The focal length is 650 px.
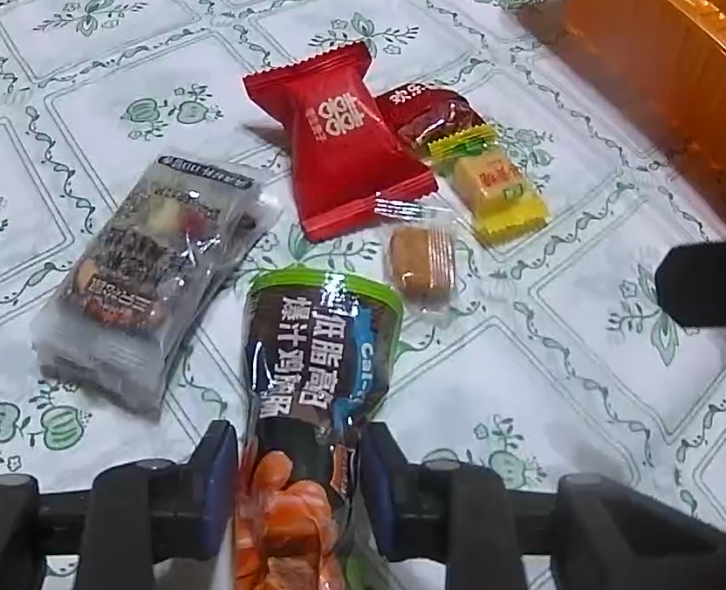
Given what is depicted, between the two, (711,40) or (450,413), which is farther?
(711,40)

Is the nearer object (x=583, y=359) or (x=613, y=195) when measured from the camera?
(x=583, y=359)

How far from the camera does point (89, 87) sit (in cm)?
24.5

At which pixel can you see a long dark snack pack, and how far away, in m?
(319, 354), 0.155 m

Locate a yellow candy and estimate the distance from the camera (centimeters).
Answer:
(494, 187), 23.1 centimeters

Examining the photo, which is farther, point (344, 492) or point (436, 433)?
point (436, 433)

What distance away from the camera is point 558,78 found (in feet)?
0.957

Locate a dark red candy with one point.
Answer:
(428,118)

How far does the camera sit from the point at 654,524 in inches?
3.22

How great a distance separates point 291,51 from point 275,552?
219 mm

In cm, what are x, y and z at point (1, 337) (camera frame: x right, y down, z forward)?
(-11.3, 1.4, 18.3)

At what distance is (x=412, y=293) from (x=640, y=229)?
0.107 metres

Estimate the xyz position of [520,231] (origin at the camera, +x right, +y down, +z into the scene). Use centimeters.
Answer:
(5.8, -2.3, 23.3)

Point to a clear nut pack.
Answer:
[154, 284]

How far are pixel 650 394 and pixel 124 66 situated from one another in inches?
9.62

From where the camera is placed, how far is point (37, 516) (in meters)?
0.086

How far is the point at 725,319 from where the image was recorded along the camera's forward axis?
12.6 cm

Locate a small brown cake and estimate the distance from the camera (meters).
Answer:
(421, 263), 0.208 meters

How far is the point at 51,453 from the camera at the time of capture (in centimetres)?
16.7

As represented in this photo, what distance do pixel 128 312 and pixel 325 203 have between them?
80 mm

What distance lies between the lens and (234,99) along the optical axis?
0.824 ft

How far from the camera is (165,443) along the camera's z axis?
175 mm

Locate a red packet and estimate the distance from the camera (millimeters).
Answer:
(340, 140), 216 millimeters
